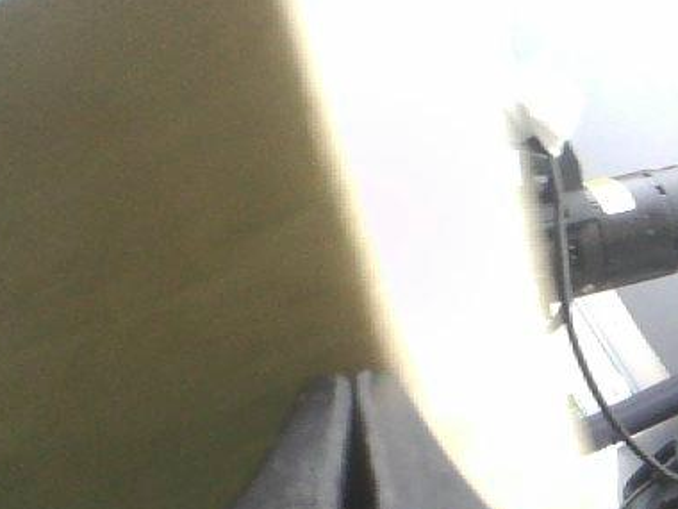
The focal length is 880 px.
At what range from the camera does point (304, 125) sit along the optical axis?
113 mm

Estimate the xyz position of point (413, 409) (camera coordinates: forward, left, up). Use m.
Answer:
(0.105, -0.009, -0.018)

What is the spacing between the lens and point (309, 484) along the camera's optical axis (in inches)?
3.49

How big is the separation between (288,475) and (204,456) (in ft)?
0.119

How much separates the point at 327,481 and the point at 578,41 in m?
3.658

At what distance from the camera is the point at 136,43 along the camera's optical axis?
116mm

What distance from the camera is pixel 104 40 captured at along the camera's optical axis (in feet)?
0.384

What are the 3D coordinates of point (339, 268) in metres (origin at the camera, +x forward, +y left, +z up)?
(0.115, 0.000, -0.002)

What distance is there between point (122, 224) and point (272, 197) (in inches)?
0.85

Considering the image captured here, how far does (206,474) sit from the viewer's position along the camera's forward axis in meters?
0.124

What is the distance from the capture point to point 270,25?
11.2 cm

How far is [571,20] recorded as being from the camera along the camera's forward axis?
3491 mm

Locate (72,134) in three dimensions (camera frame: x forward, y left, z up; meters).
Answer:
(0.120, 0.036, 0.016)

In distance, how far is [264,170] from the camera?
115 mm

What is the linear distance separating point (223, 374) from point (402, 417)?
30 mm

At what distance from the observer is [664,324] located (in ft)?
9.901

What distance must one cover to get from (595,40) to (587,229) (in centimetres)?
333.3
